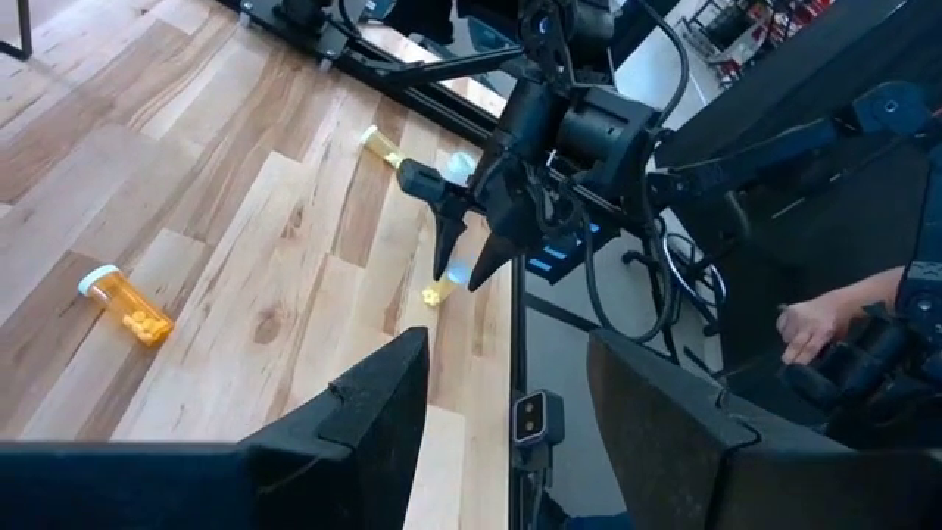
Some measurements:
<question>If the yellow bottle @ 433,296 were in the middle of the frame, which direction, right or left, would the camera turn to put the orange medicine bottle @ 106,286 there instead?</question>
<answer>Left</answer>
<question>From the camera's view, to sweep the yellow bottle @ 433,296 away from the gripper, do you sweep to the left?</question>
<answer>Yes</answer>
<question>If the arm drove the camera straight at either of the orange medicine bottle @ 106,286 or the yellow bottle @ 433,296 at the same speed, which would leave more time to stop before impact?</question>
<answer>The yellow bottle</answer>
